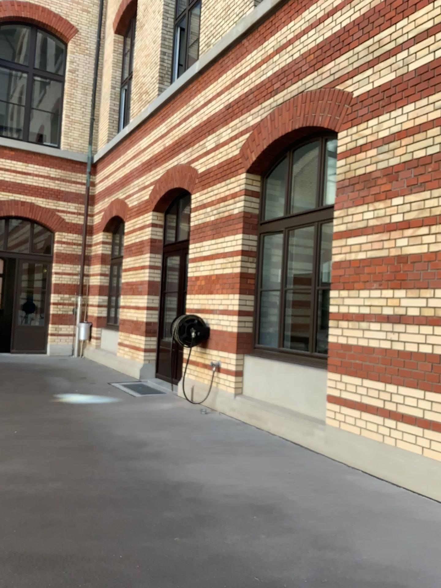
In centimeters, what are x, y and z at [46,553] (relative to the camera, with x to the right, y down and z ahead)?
(-97, 145, 274)

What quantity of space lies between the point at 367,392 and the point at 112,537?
8.02ft

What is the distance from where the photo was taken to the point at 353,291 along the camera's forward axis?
457cm

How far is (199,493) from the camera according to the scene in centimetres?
362

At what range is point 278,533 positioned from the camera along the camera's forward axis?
304 cm

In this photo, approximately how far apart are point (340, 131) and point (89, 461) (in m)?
3.86

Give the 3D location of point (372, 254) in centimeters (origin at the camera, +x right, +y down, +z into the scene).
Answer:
(134, -33, 439)

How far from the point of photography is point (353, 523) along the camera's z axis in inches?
125

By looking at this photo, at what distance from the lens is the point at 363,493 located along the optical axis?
3689 mm

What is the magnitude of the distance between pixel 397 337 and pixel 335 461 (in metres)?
1.30

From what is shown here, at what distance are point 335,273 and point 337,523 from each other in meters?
2.35

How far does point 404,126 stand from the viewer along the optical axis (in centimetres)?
415

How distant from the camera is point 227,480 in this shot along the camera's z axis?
3926 mm

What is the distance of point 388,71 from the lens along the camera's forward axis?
4.37 m

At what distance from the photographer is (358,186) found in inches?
181

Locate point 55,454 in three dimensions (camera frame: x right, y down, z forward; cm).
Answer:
(-147, 143, 436)
